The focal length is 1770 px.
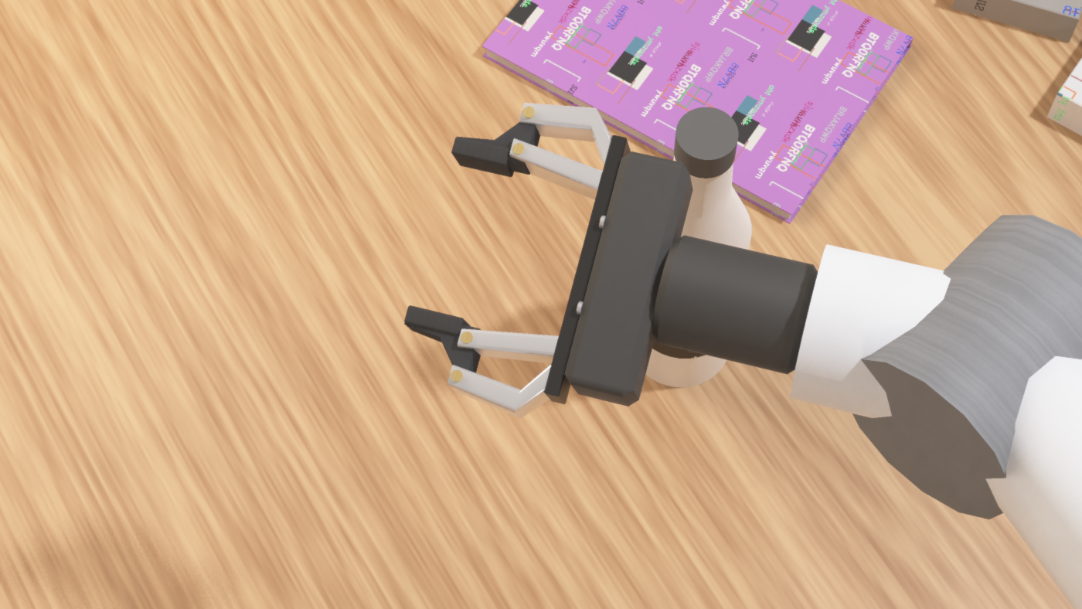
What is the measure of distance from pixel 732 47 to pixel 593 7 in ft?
0.31

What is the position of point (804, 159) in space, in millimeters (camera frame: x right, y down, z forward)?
(163, -90, 1096)

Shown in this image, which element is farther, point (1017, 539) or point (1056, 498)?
point (1017, 539)

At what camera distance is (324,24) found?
1.16m

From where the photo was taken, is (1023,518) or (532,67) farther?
(532,67)

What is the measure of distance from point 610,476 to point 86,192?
1.234 feet

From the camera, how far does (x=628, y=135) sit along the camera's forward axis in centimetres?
111.8

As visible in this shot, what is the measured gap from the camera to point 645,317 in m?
0.66

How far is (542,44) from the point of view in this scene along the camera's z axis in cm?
113.7

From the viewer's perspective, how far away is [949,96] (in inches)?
44.44

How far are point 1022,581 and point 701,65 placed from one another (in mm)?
377

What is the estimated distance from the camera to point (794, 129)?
43.53 inches

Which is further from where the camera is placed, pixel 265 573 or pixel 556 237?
pixel 556 237

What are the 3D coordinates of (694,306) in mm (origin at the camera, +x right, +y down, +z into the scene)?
(56, 1, 650)

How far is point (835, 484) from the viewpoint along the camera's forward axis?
1.01m

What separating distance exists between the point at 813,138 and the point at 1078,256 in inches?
19.00

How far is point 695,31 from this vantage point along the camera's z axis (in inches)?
44.88
